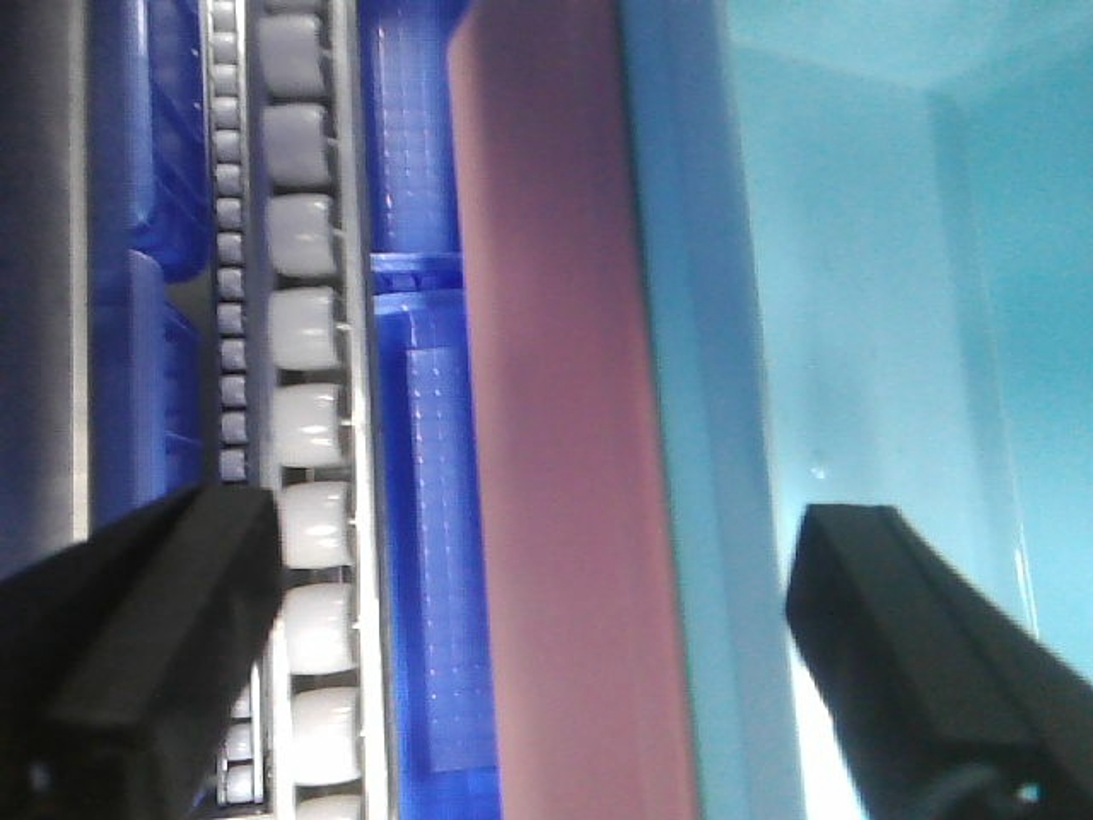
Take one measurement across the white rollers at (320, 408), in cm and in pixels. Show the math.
Real size ~ 3.4 cm
Opposite edges: (267, 411), (368, 407)
Apparent size = sqrt((368 - 267)**2 + (411 - 407)**2) = 101 px
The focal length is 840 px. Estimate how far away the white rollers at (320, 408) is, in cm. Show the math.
Distance from the camera = focal length * real size / apparent size = 840 * 3.4 / 101 = 28.3 cm
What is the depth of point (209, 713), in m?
0.09
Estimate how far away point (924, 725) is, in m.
0.08
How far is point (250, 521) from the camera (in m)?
0.11
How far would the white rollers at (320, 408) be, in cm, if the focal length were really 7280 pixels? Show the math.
Distance from the camera = focal length * real size / apparent size = 7280 * 3.4 / 101 = 245.1 cm
